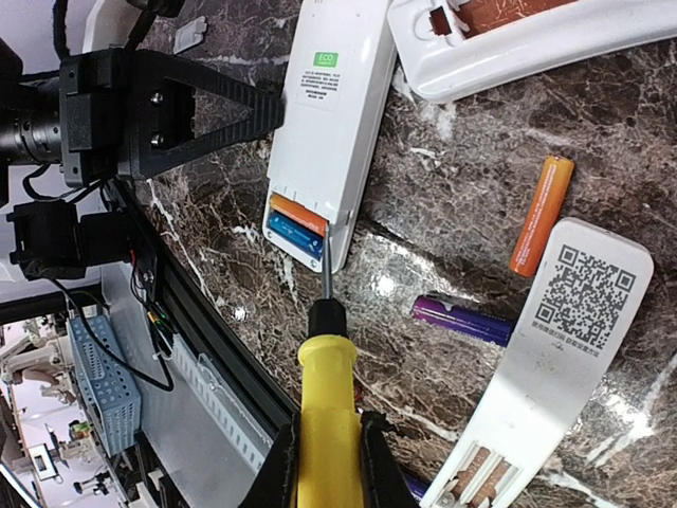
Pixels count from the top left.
depth of pixel x=471, y=493: 13.1 cm
depth of the batteries at x=298, y=212: 17.5 cm
depth of the screwdriver at x=328, y=366: 10.2 cm
depth of pixel x=585, y=369: 9.0 cm
depth of pixel x=53, y=454: 219.5 cm
depth of pixel x=522, y=67: 9.2 cm
pixel x=86, y=158 depth: 14.0 cm
